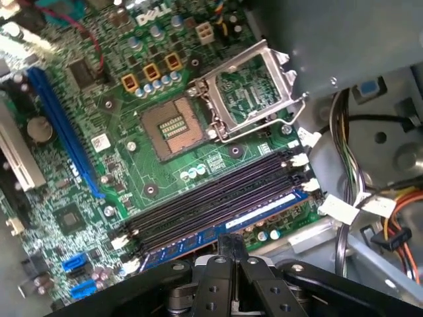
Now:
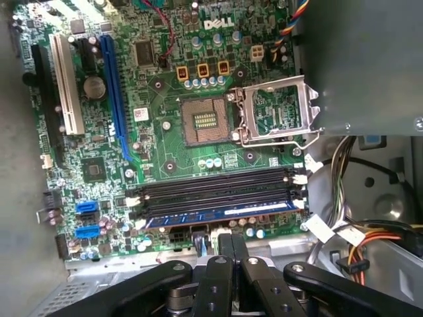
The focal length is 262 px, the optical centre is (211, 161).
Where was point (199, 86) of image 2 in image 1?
[154, 91]
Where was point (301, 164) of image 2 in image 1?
[296, 142]
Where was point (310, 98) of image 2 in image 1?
[281, 62]
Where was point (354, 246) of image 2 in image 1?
[386, 217]
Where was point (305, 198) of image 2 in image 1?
[312, 179]
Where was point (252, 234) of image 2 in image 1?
[266, 237]
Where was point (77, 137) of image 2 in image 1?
[40, 188]
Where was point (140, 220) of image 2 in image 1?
[134, 261]
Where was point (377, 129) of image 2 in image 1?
[369, 71]
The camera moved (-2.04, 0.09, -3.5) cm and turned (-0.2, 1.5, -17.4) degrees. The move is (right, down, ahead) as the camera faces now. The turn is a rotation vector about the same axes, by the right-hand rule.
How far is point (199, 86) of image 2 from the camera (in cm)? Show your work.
In image 1: (154, 91)
Lens distortion: small
Without the rotation = (154, 91) rotated by (0.2, -1.5, 17.4) degrees = (171, 75)
Disparity in x = 171 - 199 = -28 px
Pixels from centre = 171 - 211 = -40 px
Depth = (focal length · move right - pixels from centre · move ahead) / disparity = (262 · (-2.04) - (-40) · (-3.5)) / (-28) = (-534.48 - 140) / (-28) = -674.48 / (-28) = 24.1 cm
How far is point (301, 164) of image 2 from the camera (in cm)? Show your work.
In image 1: (296, 142)
Lens distortion: small
Without the rotation = (296, 142) rotated by (0.2, -1.5, 17.4) degrees = (290, 166)
Disparity in x = 290 - 301 = -11 px
Pixels from centre = 290 - 211 = 79 px
Depth = (focal length · move right - pixels from centre · move ahead) / disparity = (262 · (-2.04) - 79 · (-3.5)) / (-11) = (-534.48 - (-276.5)) / (-11) = -257.98 / (-11) = 23.5 cm
